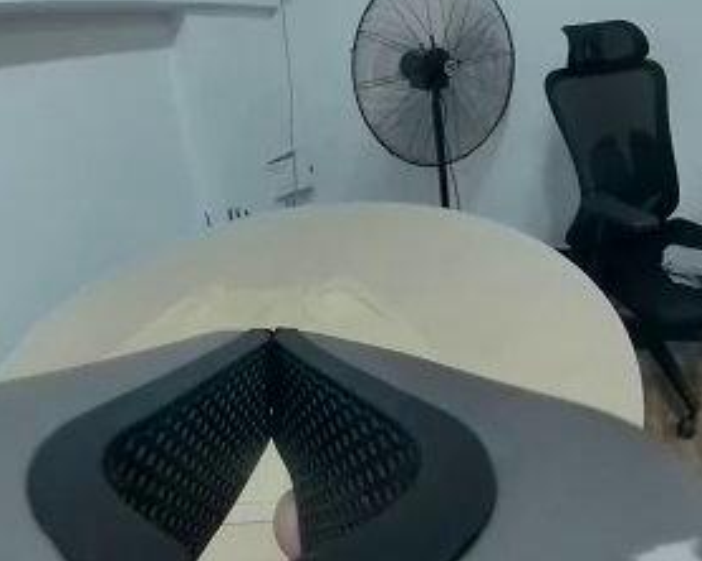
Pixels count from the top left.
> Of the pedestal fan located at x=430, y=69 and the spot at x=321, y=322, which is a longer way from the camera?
the pedestal fan located at x=430, y=69
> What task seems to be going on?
Possibly handling a pale, thin item on the table
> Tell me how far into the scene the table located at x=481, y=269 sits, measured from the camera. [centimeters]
66.2cm
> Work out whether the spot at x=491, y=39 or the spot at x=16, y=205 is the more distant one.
the spot at x=491, y=39
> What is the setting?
It is a white-walled room with a pale, rounded table.
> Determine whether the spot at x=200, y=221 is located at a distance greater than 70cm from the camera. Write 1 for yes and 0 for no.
1
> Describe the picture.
Dark, textured gripper fingers reach over a pale rounded table, with a black standing fan and a black mesh office chair near a white wall behind it.
